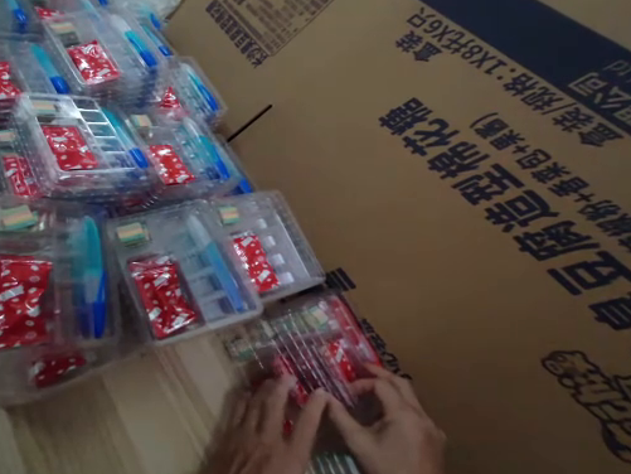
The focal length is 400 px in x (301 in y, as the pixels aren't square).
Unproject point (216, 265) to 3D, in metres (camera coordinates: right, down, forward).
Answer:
(-0.092, 0.037, 0.384)

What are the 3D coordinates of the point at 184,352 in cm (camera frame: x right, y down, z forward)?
(-13.8, 16.0, 44.2)

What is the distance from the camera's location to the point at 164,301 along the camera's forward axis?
1.133 feet

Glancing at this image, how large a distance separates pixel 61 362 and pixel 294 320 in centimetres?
24.6

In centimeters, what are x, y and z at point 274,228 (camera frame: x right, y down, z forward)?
(-4.6, -1.2, 47.7)

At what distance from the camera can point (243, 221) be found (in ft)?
1.494

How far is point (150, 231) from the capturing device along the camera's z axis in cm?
37.2

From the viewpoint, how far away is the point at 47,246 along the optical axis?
290mm

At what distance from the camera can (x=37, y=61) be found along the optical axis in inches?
13.64

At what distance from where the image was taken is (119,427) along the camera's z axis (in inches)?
13.93

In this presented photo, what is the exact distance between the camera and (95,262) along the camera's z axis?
0.998ft

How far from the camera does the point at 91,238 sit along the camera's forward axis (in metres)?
0.311

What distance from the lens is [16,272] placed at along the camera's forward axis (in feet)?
0.821

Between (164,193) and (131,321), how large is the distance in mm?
174
